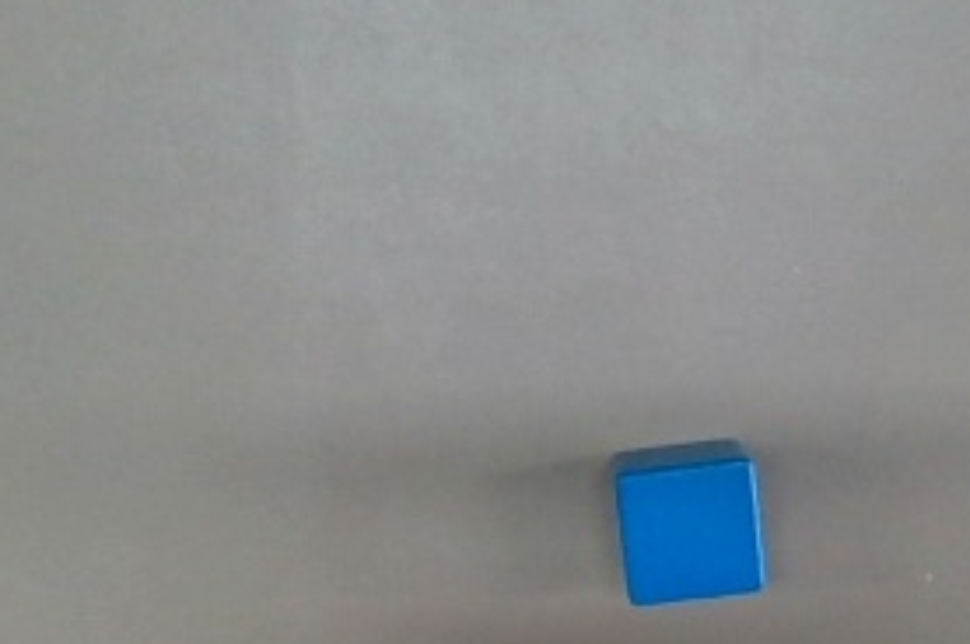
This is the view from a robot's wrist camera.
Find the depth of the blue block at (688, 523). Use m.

~0.483 m

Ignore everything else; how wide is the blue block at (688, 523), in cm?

~5.1 cm

